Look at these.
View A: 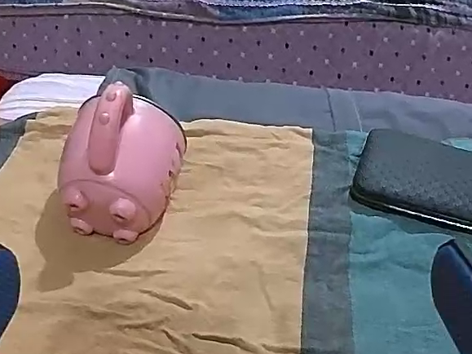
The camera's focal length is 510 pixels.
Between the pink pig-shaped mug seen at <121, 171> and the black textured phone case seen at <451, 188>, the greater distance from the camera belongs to the black textured phone case.
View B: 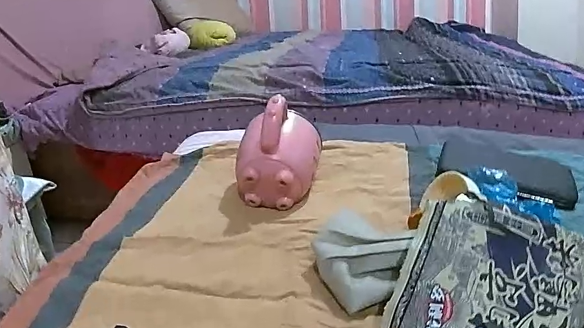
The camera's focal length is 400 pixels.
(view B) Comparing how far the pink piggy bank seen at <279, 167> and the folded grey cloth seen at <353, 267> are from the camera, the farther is the pink piggy bank.
